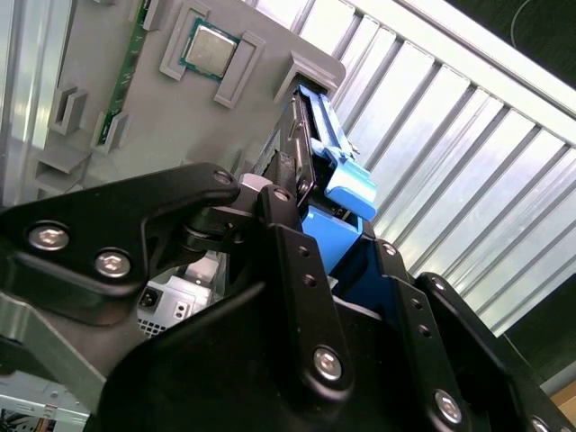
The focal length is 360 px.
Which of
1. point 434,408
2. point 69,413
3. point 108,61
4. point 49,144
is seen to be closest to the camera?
point 434,408

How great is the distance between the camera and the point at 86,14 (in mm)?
273

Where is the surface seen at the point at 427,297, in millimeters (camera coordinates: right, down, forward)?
(45, 27, 113)

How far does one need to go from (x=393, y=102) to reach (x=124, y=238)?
0.964 ft

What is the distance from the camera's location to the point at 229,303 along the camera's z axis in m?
0.08

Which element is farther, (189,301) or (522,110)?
(189,301)

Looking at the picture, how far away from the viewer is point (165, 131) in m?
0.32

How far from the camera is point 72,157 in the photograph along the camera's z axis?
1.022 ft

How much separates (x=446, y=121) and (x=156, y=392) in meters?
0.34

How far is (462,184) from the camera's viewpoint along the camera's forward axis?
1.174 feet

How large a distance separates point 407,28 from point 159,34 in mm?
198

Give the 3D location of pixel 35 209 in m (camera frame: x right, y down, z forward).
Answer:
(-0.050, -0.001, 0.070)

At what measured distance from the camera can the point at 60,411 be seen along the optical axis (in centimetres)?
25.4

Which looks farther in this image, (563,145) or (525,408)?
(563,145)

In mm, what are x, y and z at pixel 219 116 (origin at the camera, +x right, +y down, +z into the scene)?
(-59, -86, 313)

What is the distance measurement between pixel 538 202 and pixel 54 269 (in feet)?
1.42

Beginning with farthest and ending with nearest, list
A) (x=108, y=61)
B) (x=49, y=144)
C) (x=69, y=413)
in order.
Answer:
(x=49, y=144), (x=108, y=61), (x=69, y=413)

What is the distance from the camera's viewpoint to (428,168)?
34.9 centimetres

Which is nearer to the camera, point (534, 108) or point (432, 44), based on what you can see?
point (432, 44)

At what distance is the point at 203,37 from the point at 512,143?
0.29 meters

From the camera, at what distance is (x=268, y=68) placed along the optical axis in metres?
0.29

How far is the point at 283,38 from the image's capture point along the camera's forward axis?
0.924ft

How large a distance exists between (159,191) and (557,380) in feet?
3.35
